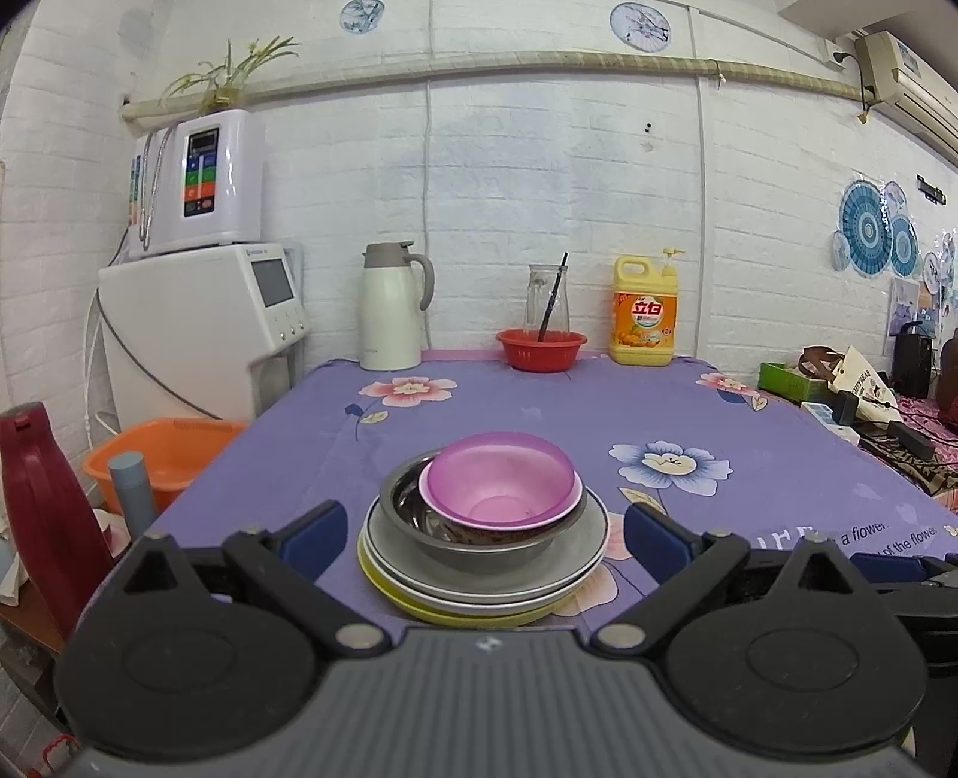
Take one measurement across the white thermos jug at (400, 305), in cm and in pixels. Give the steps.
True size: about 14.2 cm
Edges: (359, 304), (429, 307)
Size in pixels = sqrt((429 - 359)^2 + (307 - 304)^2) = 70 px
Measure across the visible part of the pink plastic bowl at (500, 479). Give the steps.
True size: about 11.1 cm
Edges: (418, 485), (579, 479)
Size in pixels = sqrt((579 - 418)^2 + (485 - 479)^2) = 161 px
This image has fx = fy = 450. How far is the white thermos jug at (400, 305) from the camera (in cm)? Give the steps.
Distance from the camera = focal length * true size / size in pixels = 450 * 14.2 / 70 = 91.3 cm
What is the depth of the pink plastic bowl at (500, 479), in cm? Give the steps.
Distance from the camera = focal length * true size / size in pixels = 450 * 11.1 / 161 = 31.0 cm
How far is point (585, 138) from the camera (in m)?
0.884
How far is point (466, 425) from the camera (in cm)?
59.0
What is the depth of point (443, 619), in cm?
24.6
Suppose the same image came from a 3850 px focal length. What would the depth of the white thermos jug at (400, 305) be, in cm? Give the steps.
Distance from the camera = focal length * true size / size in pixels = 3850 * 14.2 / 70 = 781.0 cm
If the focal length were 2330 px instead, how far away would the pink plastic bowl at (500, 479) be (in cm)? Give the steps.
Distance from the camera = focal length * true size / size in pixels = 2330 * 11.1 / 161 = 160.6 cm
